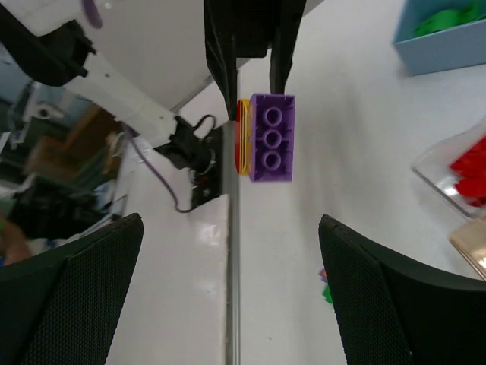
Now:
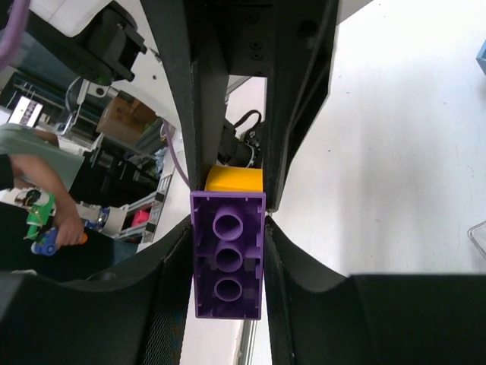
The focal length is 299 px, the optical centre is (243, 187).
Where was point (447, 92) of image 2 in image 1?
[373, 75]
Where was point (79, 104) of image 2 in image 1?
[25, 122]
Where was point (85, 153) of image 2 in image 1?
[16, 194]
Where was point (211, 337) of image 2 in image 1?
[195, 332]
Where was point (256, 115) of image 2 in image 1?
[210, 119]
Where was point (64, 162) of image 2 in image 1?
out of view
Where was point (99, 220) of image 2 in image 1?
hidden
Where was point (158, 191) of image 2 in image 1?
[113, 213]
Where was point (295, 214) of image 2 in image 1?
[262, 196]
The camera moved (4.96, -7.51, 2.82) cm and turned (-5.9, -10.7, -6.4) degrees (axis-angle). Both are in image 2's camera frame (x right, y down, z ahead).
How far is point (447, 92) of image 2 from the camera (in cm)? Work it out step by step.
Same point in image 1: (373, 75)
Lens distortion: small
Without the rotation = (373, 75) rotated by (5.9, 10.7, 6.4) degrees = (471, 44)
Shift in y = 44 − 92 = -48 px
Pixels from centre = 44 − 187 = -143 px
Depth = (focal length × move down − pixels from centre × move ahead) / shift = (299 × (-7.51) − (-143) × 2.82) / (-48) = (-2245.49 − (-403.26)) / (-48) = -1842.23 / (-48) = 38.4 cm
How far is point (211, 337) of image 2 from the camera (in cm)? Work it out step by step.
Same point in image 1: (195, 332)
Lens distortion: small
Without the rotation = (195, 332) rotated by (5.9, 10.7, 6.4) degrees = (239, 291)
Shift in y = 291 − 337 = -46 px
Pixels from centre = 291 − 187 = 104 px
Depth = (focal length × move down − pixels from centre × move ahead) / shift = (299 × (-7.51) − 104 × 2.82) / (-46) = (-2245.49 − 293.28) / (-46) = -2538.77 / (-46) = 55.2 cm
